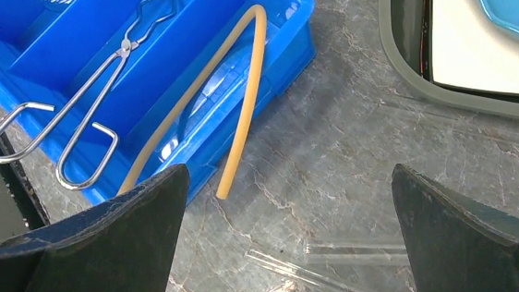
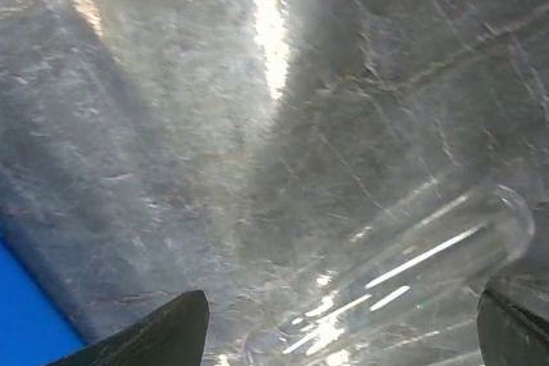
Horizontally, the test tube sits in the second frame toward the right.
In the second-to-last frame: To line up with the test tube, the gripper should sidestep right.
